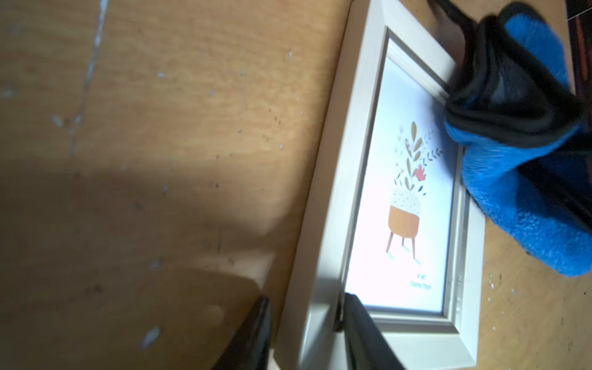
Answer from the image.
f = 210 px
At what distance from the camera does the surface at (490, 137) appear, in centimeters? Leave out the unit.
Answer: 12.2
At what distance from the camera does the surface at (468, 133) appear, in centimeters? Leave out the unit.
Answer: 13.0
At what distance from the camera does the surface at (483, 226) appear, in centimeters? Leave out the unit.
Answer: 16.2
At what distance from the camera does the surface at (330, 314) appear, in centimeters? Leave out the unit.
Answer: 9.0
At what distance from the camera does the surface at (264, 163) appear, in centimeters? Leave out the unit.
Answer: 10.1
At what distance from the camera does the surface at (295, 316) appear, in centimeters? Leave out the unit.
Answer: 8.8
